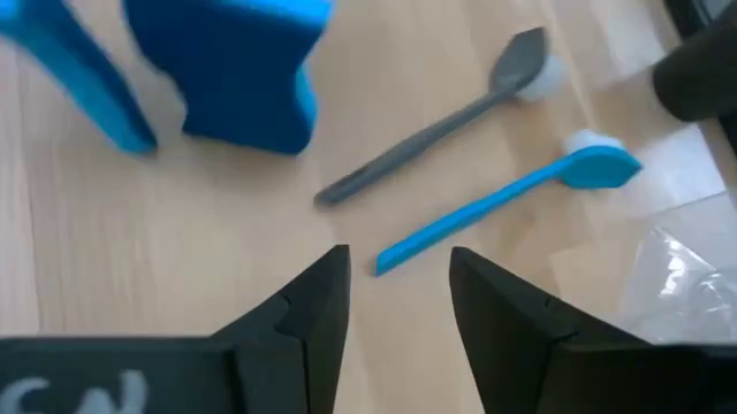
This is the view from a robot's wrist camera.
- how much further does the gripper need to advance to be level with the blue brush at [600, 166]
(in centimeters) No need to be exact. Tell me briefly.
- The blue brush at [600, 166]: 15 cm.
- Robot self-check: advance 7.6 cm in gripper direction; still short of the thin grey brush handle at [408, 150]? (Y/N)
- Y
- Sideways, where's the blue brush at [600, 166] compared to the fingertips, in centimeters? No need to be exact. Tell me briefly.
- About 15 cm to the right.
